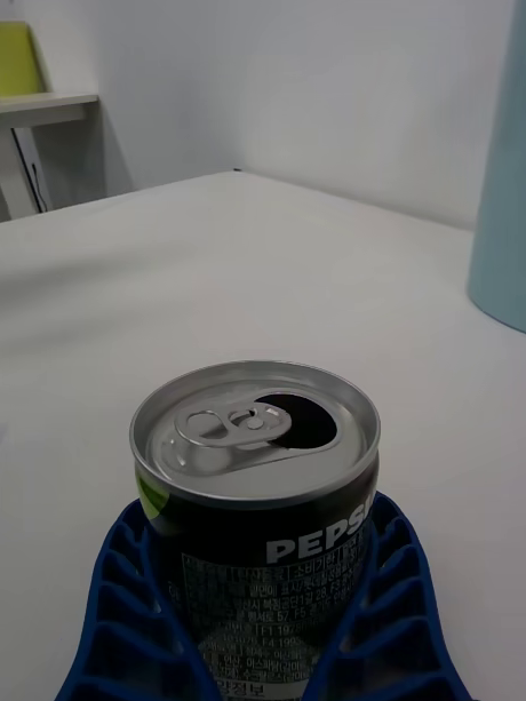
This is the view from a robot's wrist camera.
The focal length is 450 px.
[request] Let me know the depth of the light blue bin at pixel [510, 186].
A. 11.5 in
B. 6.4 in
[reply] A. 11.5 in
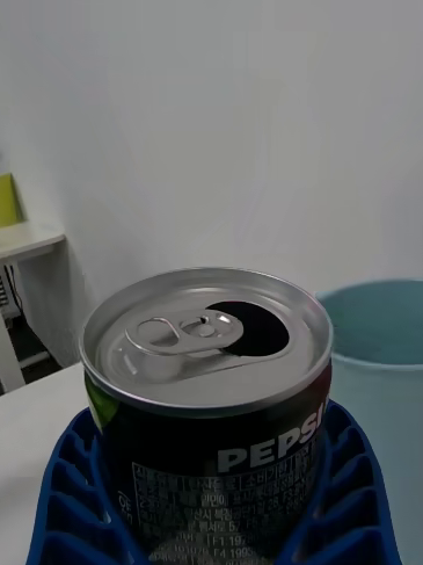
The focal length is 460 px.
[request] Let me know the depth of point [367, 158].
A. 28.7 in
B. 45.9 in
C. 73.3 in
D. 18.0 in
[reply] D. 18.0 in
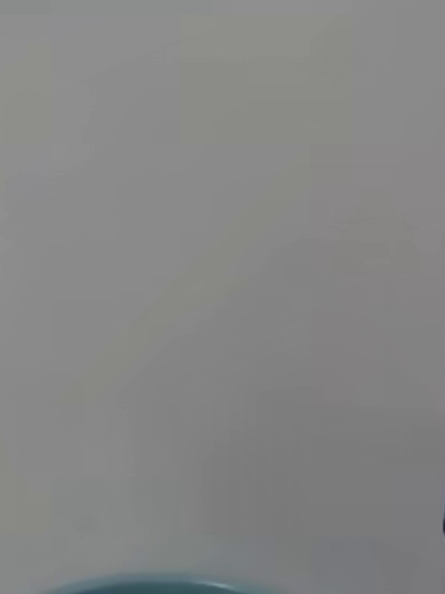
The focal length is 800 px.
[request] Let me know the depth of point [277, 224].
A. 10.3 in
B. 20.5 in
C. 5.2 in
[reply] A. 10.3 in
